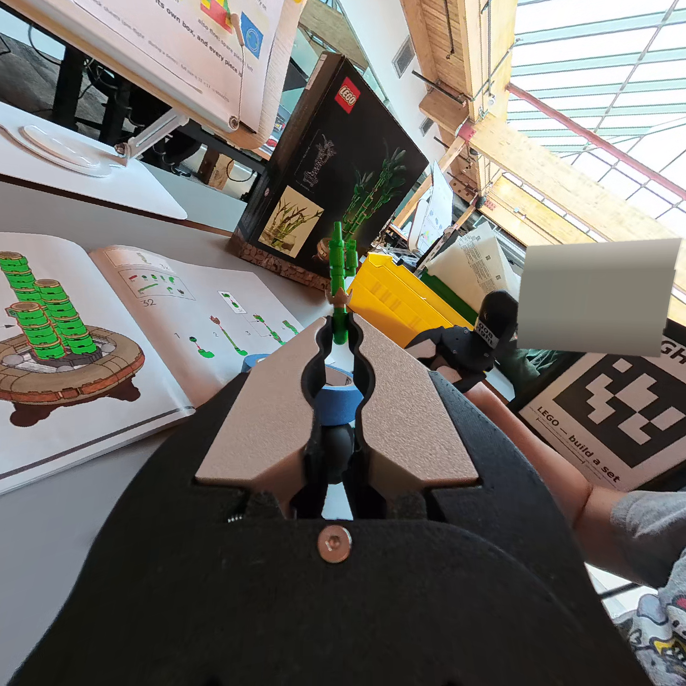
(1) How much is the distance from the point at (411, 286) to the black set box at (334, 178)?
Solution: The distance is about 35.2 cm.
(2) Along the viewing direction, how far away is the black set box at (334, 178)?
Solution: Depth: 39.2 cm.
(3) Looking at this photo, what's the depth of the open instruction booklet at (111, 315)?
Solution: Roughly 19.9 cm.
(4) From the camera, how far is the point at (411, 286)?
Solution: About 68.4 cm.
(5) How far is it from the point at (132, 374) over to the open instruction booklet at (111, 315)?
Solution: I get 5.3 cm.
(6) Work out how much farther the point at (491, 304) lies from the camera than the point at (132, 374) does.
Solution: 15.2 cm.
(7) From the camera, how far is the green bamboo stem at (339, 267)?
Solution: The green bamboo stem at (339, 267) sits about 14.2 cm away.
